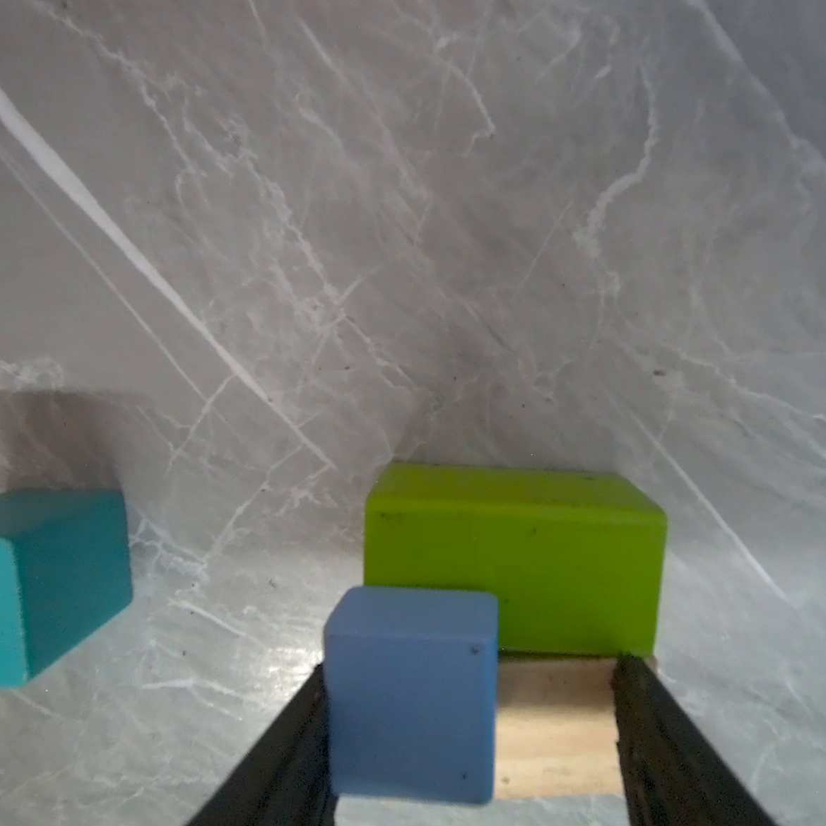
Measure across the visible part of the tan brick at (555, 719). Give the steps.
Actual span ≈ 2.9 cm
Edge pixels: (552, 658), (559, 796)
Span in pixels = √((559 − 552)² + (796 − 658)²) = 138 px
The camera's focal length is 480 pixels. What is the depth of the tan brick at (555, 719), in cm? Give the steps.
Distance from the camera = focal length × actual span ÷ span in pixels = 480 × 2.9 ÷ 138 = 10.1 cm
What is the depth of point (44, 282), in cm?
11.5
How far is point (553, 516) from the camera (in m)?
0.09
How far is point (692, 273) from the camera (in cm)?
11.9
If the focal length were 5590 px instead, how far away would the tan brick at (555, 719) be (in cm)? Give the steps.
Distance from the camera = focal length × actual span ÷ span in pixels = 5590 × 2.9 ÷ 138 = 117.5 cm
